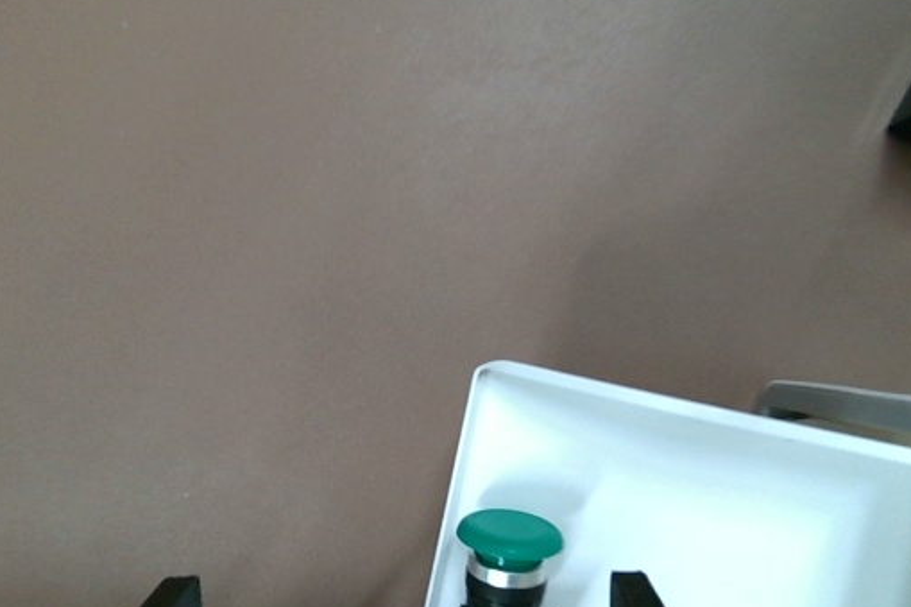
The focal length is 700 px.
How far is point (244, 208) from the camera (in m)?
0.350
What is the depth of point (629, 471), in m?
0.275
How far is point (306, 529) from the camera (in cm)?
35.4
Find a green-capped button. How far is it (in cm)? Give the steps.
Location: (512, 541)
Endpoints: (457, 530), (560, 550)
Apparent size = sqrt((560 - 457)^2 + (550 - 530)^2) = 105 px
Physical size: about 3.7 cm
Depth = focal length * physical size / apparent size = 700 * 3.7 / 105 = 24.7 cm
